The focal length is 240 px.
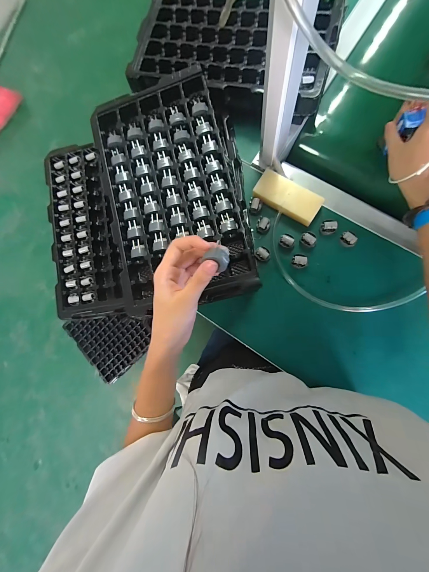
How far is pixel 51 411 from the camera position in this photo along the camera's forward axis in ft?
4.466

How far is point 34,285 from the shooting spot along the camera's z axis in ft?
4.697

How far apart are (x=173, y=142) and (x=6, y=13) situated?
223.0 centimetres

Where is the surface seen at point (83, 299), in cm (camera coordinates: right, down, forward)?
(-26.1, 2.7, 47.6)

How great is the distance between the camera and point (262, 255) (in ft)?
1.412

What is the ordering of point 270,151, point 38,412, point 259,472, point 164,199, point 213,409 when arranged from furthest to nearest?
point 38,412, point 270,151, point 164,199, point 213,409, point 259,472

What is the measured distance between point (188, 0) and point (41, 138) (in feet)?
4.861

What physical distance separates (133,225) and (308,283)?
1.038 feet

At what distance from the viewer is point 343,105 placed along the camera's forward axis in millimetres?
513

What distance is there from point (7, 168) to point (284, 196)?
1800mm

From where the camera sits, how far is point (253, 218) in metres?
0.453

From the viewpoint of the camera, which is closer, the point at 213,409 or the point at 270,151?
the point at 213,409

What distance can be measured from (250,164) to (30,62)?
1.749 metres

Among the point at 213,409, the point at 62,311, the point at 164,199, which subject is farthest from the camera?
the point at 62,311

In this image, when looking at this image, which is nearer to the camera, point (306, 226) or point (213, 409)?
point (213, 409)

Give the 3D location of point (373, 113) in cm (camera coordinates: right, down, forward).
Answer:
(32.3, -35.1, 48.6)

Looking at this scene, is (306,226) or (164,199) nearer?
(164,199)

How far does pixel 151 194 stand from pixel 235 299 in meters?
0.232

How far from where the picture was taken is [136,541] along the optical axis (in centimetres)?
18.1

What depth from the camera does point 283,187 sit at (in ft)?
1.423

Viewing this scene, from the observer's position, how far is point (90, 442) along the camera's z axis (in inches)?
55.24

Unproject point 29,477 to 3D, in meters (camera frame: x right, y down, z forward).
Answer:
(-1.067, 1.107, 1.381)

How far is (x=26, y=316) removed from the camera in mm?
1425
